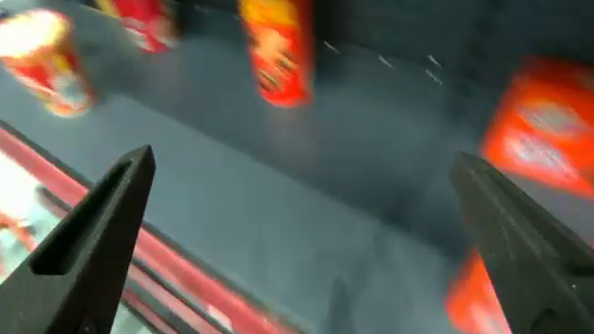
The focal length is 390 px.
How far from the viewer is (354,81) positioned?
50.1cm

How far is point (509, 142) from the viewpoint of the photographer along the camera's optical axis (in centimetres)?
40.7

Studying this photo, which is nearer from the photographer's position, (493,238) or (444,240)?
(493,238)

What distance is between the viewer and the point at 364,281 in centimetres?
33.7

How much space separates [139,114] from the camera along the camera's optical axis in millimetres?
487

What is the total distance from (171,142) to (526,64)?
0.391m

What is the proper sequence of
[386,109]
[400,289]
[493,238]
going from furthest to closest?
[386,109] > [400,289] > [493,238]

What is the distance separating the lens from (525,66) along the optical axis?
399mm

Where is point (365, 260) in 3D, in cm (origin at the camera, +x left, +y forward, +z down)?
(-6.1, 35.0, 8.4)

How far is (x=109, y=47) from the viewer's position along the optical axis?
0.593 m

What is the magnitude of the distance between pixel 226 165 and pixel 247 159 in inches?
0.97

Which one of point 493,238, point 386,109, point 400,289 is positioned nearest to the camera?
point 493,238

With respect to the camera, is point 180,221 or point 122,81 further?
point 122,81

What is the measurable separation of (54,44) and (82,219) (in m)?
0.436

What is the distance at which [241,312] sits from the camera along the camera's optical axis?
13.23 inches

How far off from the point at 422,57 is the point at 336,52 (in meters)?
0.112

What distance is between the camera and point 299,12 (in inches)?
15.72

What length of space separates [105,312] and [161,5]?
0.530m

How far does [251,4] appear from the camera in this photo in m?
0.391

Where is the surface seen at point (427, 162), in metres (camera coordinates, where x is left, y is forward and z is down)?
(-0.138, 0.416, -0.004)

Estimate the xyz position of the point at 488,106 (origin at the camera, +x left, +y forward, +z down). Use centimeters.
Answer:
(-21.5, 44.3, -6.8)
